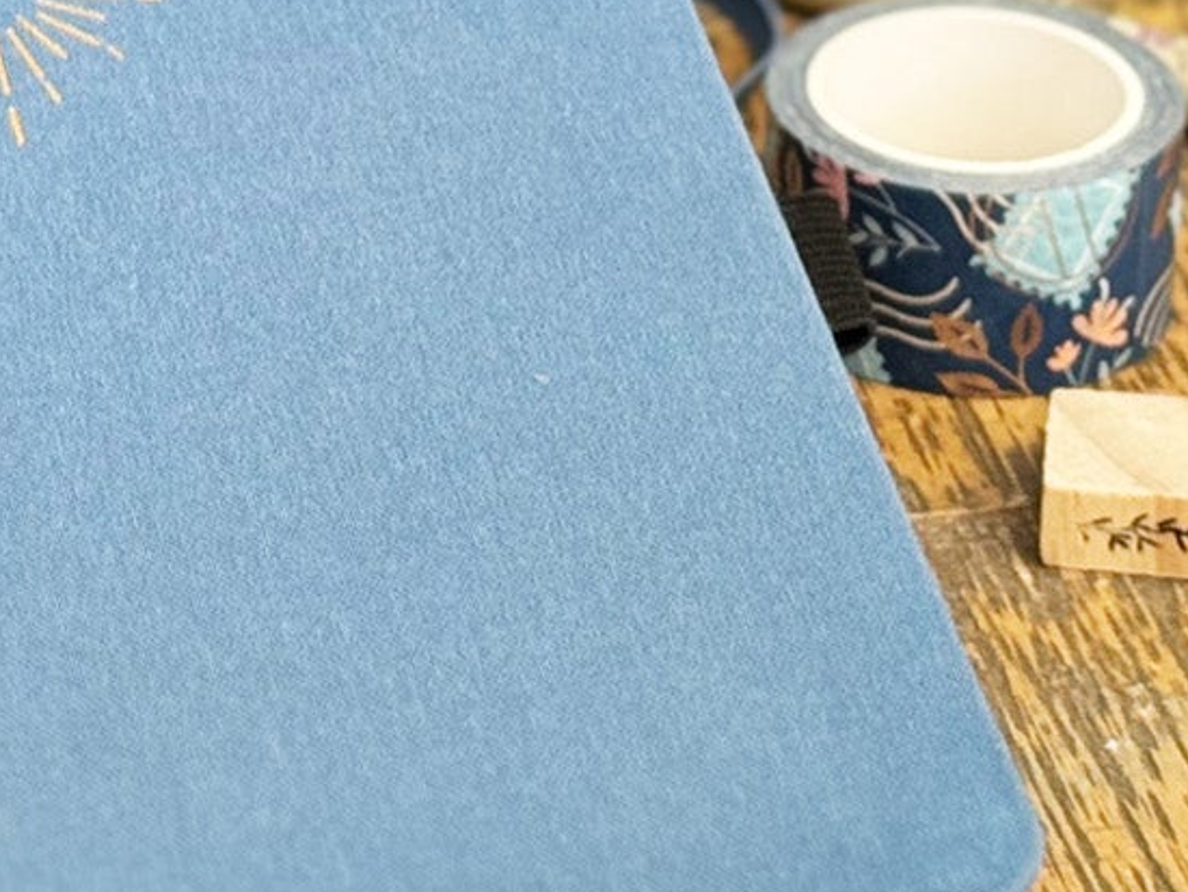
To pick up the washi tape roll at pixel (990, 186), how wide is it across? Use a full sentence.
A gripper closing on the washi tape roll at pixel (990, 186) needs an opening of about 4.5 centimeters.
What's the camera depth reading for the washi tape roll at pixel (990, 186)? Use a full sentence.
From the look of it, the washi tape roll at pixel (990, 186) is 67.5 centimeters from the camera.
